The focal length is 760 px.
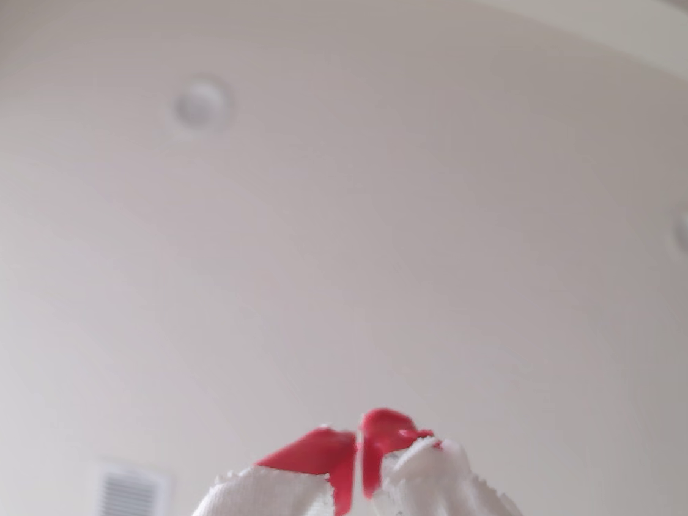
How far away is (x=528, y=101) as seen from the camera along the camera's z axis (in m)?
1.399

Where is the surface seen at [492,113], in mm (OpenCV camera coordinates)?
(282, -273, 1379)

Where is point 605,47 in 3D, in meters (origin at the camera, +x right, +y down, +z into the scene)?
(0.564, -0.452, 1.462)

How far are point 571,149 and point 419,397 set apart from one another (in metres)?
0.566

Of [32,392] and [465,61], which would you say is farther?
[465,61]

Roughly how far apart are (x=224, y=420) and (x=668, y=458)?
872 millimetres

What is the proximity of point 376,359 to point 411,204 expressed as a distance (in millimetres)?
276

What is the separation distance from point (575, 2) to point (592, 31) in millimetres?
99

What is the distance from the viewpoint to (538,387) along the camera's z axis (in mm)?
1306

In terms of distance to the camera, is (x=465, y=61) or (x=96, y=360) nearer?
(x=96, y=360)

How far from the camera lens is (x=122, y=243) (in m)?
1.215

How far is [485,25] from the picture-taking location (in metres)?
1.412

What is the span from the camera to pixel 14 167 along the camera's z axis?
3.930 ft

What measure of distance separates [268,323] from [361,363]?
0.168 m

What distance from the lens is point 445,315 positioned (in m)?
1.296

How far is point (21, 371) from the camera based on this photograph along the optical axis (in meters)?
1.148

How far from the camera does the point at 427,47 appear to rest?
1.378m

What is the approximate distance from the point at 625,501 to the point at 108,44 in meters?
1.296

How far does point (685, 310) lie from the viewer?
1.393 meters

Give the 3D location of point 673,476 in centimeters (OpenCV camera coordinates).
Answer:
(67.3, 43.5, 132.8)
